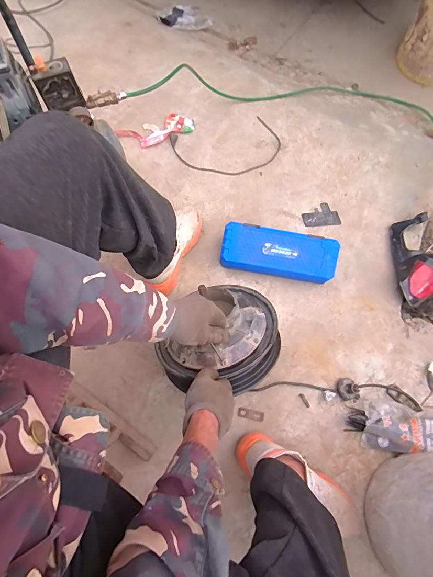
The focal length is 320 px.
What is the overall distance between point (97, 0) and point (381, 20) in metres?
1.173

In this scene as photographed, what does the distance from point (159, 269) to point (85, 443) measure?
47.2 cm

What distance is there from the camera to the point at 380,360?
2.705 feet

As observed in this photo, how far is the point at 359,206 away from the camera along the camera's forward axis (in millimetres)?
1027

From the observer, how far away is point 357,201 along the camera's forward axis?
1.033 metres

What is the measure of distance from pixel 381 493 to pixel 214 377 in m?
0.440

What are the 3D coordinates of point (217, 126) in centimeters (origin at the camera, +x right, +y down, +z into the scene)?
(0.4, -55.6, 111.2)

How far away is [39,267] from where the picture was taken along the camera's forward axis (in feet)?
1.144

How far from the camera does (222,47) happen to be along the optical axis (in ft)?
4.358

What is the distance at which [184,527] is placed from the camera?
1.067 ft

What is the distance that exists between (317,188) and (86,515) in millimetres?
1013

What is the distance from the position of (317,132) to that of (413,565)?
1.169 metres

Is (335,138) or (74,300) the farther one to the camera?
(335,138)

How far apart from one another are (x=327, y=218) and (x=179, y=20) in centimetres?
107.7

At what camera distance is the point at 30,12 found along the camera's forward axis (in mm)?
1248

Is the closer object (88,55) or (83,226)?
(83,226)

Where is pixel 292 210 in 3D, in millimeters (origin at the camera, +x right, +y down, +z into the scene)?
(237, -242, 1007)

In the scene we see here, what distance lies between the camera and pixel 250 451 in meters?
0.685

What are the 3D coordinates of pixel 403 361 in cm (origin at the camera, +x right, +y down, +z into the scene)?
(47.9, 18.7, 83.2)

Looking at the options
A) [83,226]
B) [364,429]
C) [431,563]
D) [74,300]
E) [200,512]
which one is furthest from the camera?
[364,429]

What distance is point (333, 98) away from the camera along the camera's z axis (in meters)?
1.244

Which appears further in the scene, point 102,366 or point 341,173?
point 341,173

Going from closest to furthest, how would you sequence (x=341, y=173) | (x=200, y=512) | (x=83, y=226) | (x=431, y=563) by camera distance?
(x=200, y=512) → (x=83, y=226) → (x=431, y=563) → (x=341, y=173)
